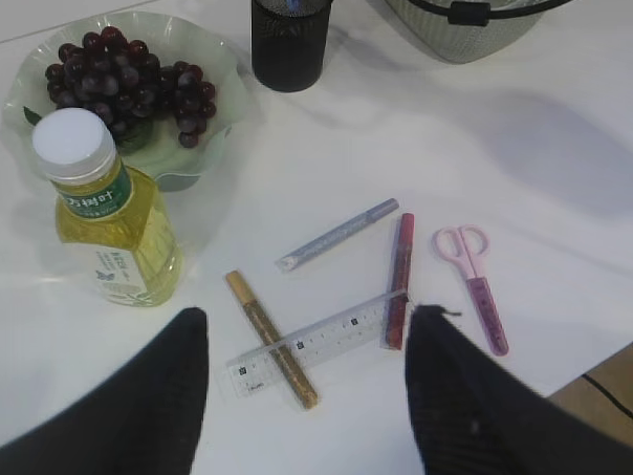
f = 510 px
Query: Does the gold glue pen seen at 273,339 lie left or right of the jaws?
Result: Left.
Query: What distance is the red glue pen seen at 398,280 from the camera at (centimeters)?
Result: About 46.0 centimeters.
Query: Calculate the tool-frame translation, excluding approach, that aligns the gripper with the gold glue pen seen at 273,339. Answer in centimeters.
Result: 2.5 centimeters left, 18.6 centimeters down.
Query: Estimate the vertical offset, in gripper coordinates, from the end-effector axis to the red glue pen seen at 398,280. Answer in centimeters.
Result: 15.5 centimeters down.
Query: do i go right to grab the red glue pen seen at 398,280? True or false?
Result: True.
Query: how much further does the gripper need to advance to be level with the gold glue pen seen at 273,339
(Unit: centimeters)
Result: About 26.0 centimeters.
